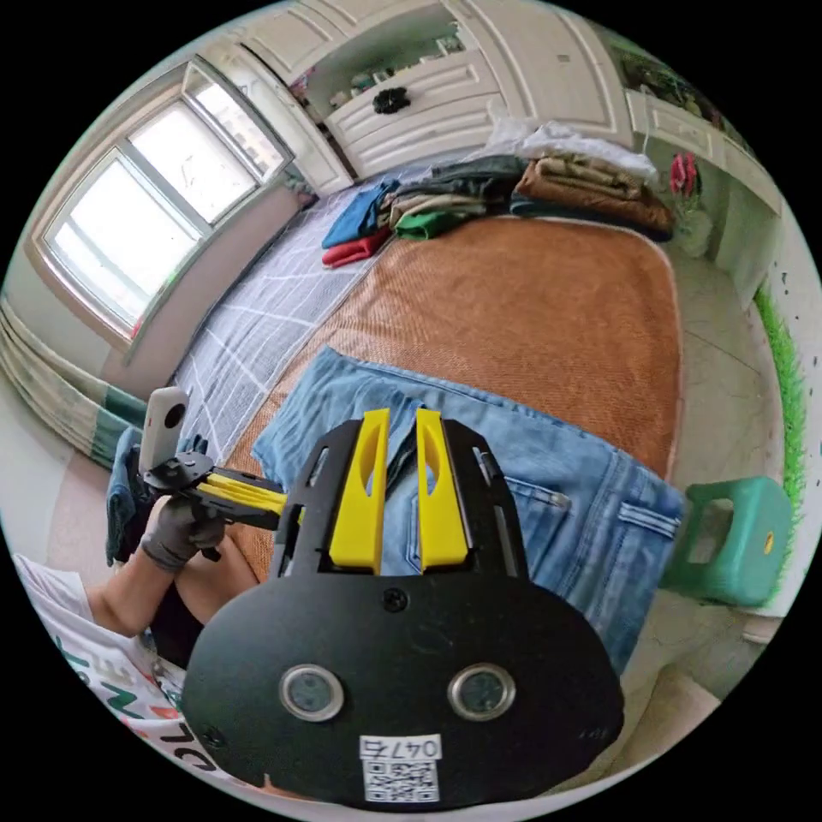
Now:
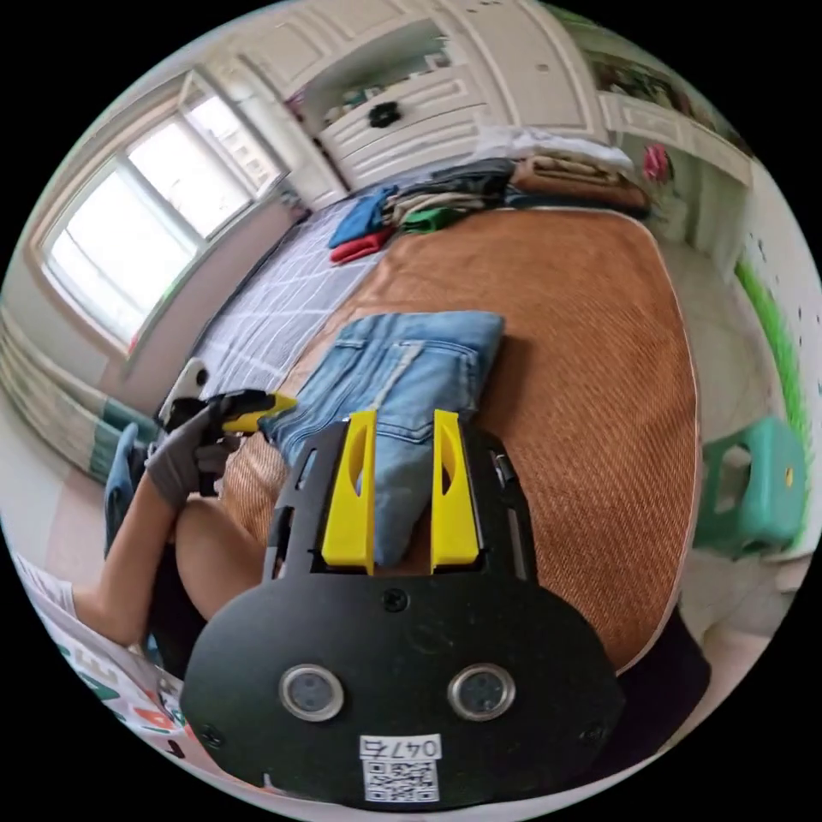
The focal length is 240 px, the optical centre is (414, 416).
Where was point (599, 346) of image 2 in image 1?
[574, 420]
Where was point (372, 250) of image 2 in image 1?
[363, 255]
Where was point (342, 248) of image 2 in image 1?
[334, 251]
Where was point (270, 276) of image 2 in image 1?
[270, 267]
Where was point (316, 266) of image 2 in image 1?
[312, 265]
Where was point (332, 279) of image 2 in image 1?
[323, 284]
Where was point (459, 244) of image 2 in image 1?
[451, 260]
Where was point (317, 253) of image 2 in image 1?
[315, 249]
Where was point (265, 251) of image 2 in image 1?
[270, 237]
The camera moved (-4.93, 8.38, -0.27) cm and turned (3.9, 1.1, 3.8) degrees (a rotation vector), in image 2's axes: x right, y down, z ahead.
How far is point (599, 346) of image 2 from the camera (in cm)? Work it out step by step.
Same point in image 1: (574, 420)
Lens distortion: too large to triangulate
Depth by eye ≈ 20.9 cm
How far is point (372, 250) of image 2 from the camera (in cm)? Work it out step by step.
Same point in image 1: (363, 255)
Lens distortion: too large to triangulate
Depth by eye ≈ 54.8 cm
